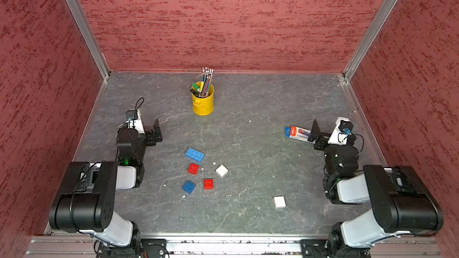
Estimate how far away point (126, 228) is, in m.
0.64
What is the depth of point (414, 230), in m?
0.46
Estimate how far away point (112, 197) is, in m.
0.50
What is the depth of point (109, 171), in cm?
49.9
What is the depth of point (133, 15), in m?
1.03
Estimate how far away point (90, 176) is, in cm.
52.5
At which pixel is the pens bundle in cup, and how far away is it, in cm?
(201, 89), 101.8 cm
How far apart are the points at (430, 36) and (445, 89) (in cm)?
17.8
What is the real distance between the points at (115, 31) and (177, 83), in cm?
35.2
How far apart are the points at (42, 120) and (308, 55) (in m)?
1.09
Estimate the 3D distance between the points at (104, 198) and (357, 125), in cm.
99.8
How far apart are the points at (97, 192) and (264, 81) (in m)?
0.90
